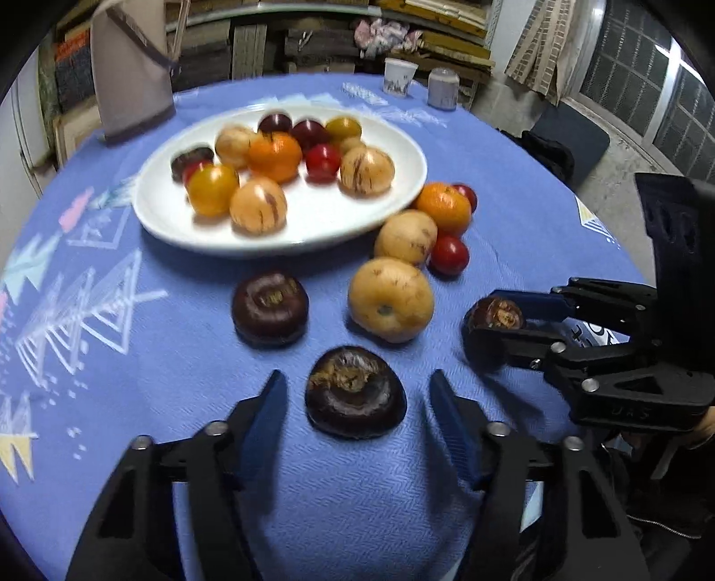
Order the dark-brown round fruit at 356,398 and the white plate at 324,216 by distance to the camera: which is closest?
The dark-brown round fruit sits closer.
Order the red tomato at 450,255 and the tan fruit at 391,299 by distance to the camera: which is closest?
The tan fruit sits closer.
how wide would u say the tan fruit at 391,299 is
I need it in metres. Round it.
My estimate is 0.04 metres.
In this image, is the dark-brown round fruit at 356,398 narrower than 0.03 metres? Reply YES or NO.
NO
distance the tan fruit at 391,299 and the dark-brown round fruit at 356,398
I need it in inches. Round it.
2 inches
